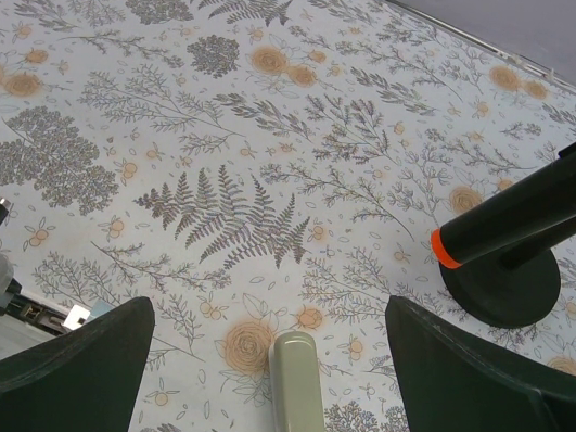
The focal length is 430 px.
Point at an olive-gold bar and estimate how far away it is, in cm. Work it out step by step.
Location: (296, 421)
Endpoints: (274, 415), (322, 410)
Span in the image = √((322 − 274)² + (415 − 410)²) = 48 px
Physical span ≈ 3.4 cm
Distance = focal length × physical span ÷ span in the image = 430 × 3.4 ÷ 48 = 30.5 cm
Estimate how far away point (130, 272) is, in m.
0.351
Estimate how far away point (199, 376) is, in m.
0.327
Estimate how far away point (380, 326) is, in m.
0.364
